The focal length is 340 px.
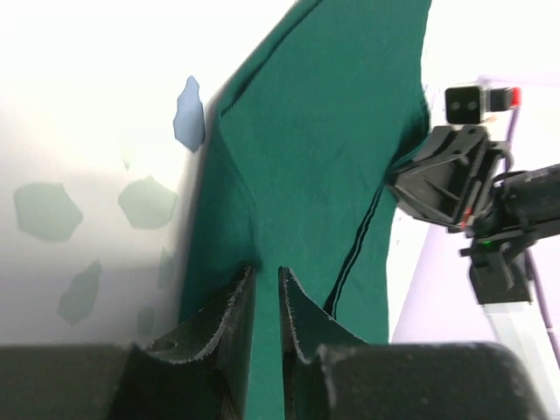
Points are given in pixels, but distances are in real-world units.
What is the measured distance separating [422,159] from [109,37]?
298 mm

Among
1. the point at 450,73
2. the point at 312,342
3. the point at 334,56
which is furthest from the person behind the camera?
the point at 450,73

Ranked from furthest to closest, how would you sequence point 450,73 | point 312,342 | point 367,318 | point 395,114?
point 450,73, point 367,318, point 395,114, point 312,342

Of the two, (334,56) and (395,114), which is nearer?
(334,56)

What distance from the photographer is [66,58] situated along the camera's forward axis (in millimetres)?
67

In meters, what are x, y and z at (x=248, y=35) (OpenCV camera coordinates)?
(-0.012, -0.057, 0.108)

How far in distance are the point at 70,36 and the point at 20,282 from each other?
0.172 ft

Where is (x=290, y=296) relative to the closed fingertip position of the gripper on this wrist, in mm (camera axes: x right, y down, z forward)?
(10, 1, -44)

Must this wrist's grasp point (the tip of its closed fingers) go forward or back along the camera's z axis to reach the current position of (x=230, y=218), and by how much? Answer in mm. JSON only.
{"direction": "back", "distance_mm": 24}

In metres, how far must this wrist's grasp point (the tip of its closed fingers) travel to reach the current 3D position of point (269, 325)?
0.051

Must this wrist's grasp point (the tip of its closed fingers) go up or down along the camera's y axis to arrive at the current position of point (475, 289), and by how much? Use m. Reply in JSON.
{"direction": "down", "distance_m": 0.069}

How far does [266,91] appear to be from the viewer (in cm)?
12.3

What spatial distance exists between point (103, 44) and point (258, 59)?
56mm

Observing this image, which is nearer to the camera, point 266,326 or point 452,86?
point 266,326

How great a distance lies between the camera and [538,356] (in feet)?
1.342

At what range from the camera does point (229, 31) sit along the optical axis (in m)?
0.101

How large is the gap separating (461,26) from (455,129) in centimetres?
14.8

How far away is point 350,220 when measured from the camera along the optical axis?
0.250 m

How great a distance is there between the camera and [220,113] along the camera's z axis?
107 mm

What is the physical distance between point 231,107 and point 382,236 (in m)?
0.255

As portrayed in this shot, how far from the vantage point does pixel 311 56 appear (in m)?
0.139

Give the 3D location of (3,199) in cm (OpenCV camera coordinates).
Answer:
(-5.5, -0.3, 6.6)

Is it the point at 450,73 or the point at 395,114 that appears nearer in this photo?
the point at 395,114

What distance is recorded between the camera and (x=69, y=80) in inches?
2.72

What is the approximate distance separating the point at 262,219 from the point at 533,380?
472 millimetres

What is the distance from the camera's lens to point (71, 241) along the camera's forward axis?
3.16 inches

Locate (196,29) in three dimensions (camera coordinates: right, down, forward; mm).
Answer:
(-24, -49, 91)
